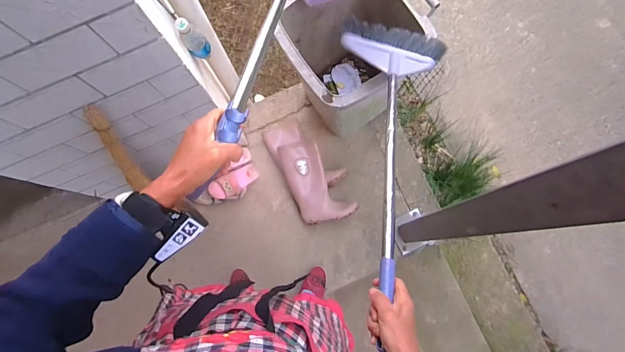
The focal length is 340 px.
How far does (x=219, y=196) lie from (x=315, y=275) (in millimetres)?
461

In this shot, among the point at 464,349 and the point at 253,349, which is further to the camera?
the point at 464,349

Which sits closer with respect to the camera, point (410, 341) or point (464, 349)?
point (410, 341)

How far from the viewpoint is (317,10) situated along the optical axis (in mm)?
1108

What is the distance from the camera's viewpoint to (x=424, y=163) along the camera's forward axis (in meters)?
1.737

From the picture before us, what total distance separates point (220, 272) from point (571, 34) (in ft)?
6.725

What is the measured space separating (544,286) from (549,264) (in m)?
0.105

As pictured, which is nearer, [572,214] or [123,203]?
[123,203]

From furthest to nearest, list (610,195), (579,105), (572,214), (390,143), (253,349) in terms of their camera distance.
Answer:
(579,105), (390,143), (572,214), (610,195), (253,349)

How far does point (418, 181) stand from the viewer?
1.336m

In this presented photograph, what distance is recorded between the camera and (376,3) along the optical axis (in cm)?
114.8

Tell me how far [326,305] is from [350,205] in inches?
21.09

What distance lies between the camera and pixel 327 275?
131.2 centimetres

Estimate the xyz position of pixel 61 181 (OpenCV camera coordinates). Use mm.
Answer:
(-741, 17, 1015)

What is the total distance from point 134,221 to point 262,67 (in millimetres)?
1628

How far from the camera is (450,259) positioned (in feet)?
5.226

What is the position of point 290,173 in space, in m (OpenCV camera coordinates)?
(-0.085, -0.011, 1.299)

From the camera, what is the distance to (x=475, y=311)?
1.544 m

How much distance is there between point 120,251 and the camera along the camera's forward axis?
36.7 centimetres

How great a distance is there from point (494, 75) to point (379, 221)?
1.093 meters

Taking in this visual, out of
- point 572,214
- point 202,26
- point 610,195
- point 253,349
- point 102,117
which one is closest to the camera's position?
point 253,349

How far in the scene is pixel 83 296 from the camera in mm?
348

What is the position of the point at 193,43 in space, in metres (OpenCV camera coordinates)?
(-0.317, -0.353, 0.918)
